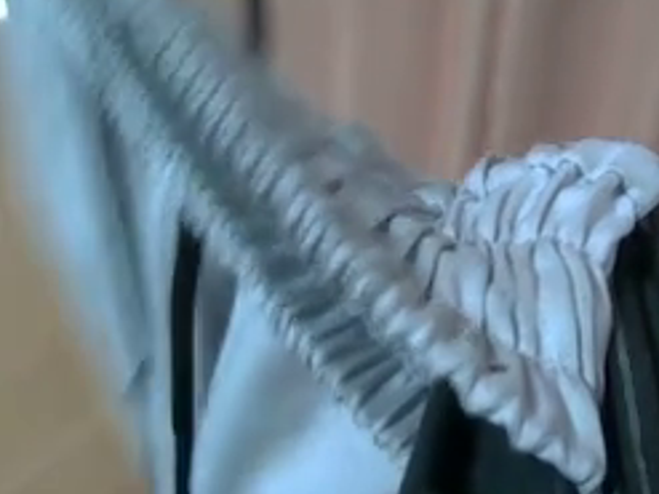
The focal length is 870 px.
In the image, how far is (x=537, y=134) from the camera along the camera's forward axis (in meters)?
1.054

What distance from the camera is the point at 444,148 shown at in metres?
1.146

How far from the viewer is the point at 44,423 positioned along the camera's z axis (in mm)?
1232

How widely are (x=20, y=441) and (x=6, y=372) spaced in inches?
4.97

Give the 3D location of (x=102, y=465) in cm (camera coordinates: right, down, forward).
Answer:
(-28.2, 28.3, 117.1)

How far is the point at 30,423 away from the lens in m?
1.234

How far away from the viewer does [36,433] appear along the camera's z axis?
3.995 ft

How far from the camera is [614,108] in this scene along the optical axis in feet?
3.073

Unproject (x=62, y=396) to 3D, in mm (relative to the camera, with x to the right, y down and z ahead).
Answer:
(-354, 206, 1259)

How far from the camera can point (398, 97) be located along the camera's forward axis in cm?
117.8

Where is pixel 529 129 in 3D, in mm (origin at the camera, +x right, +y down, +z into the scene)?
(250, -145, 1043)

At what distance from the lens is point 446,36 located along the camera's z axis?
1035 millimetres

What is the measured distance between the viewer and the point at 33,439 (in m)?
1.210
